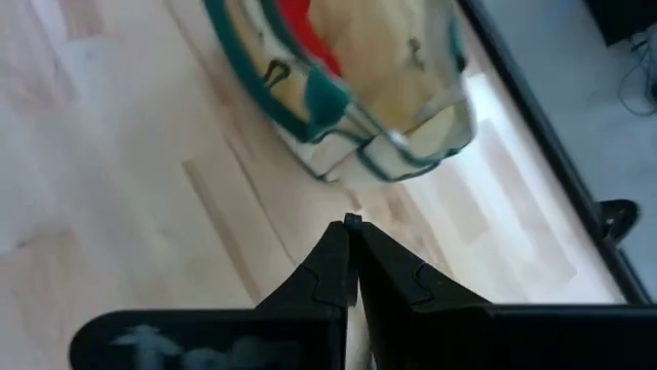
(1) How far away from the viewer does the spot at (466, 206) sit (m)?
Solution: Approximately 0.377 m.
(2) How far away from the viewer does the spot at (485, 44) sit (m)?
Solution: Approximately 0.444 m.
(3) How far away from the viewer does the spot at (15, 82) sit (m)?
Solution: Approximately 0.253 m.
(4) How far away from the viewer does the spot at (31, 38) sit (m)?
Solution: Approximately 0.263 m.
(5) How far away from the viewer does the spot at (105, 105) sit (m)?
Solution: Approximately 0.271 m.
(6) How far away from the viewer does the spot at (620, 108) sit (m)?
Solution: Approximately 2.036 m.
